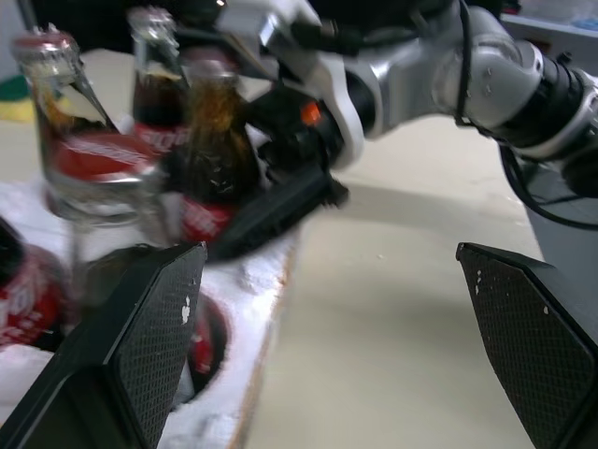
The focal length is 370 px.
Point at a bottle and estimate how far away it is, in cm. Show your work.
Position in the image: (220, 175)
Opposite edges: (185, 145), (250, 144)
Apparent size = sqrt((250 - 185)^2 + (145 - 144)^2) = 65 px
Real size: about 3.3 cm
Distance = focal length * real size / apparent size = 370 * 3.3 / 65 = 18.8 cm
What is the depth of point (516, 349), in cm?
7.5
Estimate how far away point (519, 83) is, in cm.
23.7
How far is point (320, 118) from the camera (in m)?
0.21
